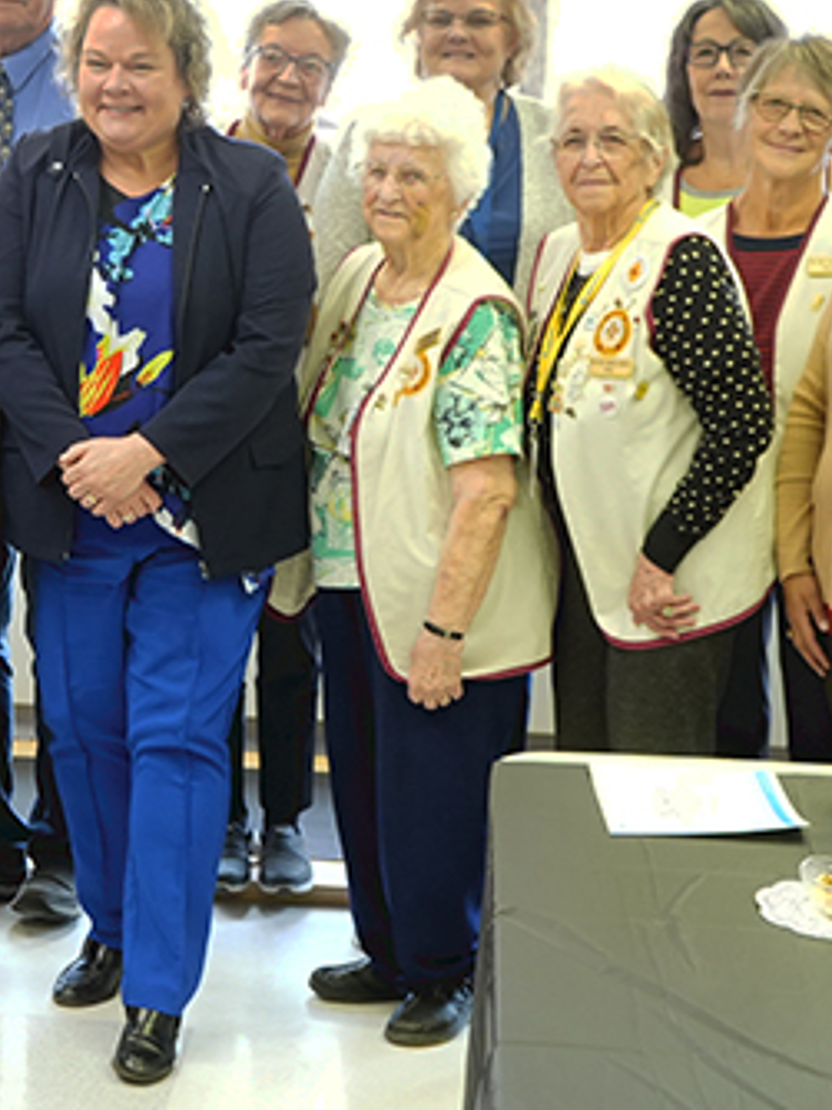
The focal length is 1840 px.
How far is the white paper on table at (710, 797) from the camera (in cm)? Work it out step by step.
Opposite edges: (594, 797), (791, 801)
True size ~ 21.1 cm
Apparent size = sqrt((791 - 594)**2 + (801 - 797)**2) = 197 px
Depth = focal length * true size / apparent size = 1840 * 21.1 / 197 = 197.1 cm
